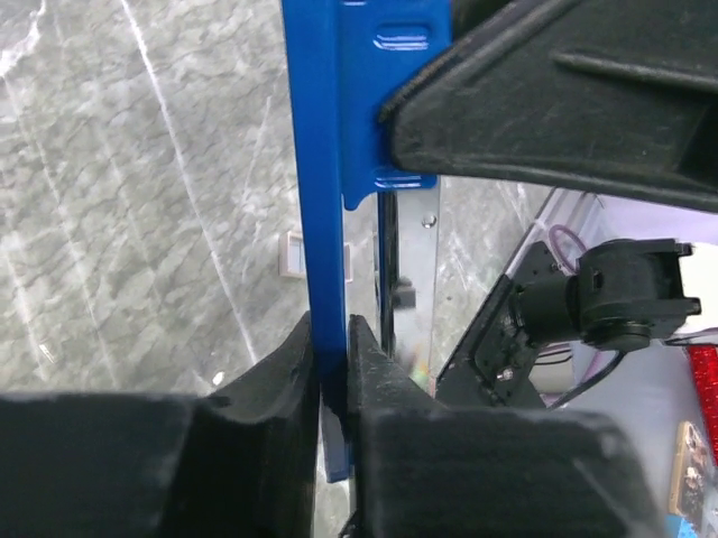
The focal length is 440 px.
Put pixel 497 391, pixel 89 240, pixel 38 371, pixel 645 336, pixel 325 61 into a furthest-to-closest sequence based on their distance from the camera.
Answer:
pixel 497 391
pixel 645 336
pixel 89 240
pixel 38 371
pixel 325 61

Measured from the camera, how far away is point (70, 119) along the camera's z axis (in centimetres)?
25.4

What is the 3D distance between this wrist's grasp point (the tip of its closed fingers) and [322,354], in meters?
0.040

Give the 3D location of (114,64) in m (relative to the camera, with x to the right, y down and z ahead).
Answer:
(-0.154, -0.132, 0.276)

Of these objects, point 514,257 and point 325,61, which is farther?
point 514,257

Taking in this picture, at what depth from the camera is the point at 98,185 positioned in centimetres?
25.4

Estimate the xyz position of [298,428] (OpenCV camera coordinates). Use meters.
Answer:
(-0.012, 0.031, 0.086)

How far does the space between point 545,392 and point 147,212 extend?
16.37 inches

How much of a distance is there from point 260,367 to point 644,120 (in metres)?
0.096

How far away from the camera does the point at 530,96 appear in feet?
0.272

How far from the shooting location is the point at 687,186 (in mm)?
94

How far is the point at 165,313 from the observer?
0.853 feet

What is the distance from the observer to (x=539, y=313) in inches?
16.56

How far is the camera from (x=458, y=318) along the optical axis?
408mm

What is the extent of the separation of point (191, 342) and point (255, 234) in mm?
85

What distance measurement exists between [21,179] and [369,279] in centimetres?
23.3

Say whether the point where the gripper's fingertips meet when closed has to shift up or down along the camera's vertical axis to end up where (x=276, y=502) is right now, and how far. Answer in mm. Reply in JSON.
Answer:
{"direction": "down", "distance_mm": 17}

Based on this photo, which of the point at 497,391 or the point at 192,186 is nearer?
the point at 192,186

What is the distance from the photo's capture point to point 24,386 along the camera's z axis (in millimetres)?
214

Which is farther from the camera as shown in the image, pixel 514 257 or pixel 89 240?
pixel 514 257

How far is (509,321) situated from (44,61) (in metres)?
0.418

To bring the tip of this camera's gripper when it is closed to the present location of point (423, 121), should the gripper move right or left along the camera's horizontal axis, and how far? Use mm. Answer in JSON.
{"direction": "right", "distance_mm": 18}

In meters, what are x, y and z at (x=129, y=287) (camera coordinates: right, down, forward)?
(-0.131, 0.009, 0.252)

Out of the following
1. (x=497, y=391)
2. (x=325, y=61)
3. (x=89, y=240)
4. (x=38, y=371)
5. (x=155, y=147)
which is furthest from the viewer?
(x=497, y=391)

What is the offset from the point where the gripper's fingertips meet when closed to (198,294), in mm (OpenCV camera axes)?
(-94, -4, 125)

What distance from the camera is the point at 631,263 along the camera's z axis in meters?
0.345

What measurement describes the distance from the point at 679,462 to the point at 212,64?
72.3 cm
